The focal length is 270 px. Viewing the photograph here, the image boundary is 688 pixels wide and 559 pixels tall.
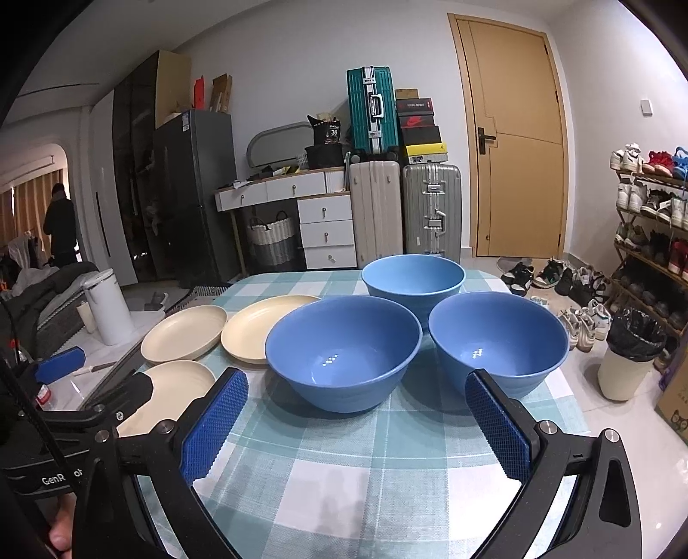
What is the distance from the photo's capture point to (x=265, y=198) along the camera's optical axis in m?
1.55

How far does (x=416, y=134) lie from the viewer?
4.467ft

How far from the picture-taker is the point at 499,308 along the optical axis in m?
0.32

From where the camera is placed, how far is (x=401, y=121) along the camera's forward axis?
1.35 m

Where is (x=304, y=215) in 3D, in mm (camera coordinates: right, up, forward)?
(-323, 520, 1584)

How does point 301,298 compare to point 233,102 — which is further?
point 233,102

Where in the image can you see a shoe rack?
(654, 224)

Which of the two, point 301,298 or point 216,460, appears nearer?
point 216,460

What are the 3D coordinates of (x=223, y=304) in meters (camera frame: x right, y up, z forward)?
(-0.306, -0.015, 0.558)

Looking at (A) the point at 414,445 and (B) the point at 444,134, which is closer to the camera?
(A) the point at 414,445

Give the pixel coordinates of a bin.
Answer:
[628, 357]

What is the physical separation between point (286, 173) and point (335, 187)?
1.099 ft

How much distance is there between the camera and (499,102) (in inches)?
54.46

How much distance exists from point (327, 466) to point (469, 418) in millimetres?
160

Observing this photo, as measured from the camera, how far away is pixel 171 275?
1.96 m

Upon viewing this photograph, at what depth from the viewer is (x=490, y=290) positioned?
0.52 metres

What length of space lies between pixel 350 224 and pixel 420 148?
2.142ft

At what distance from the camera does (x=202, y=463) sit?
0.202 ft

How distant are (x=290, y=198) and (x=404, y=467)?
1.61 m
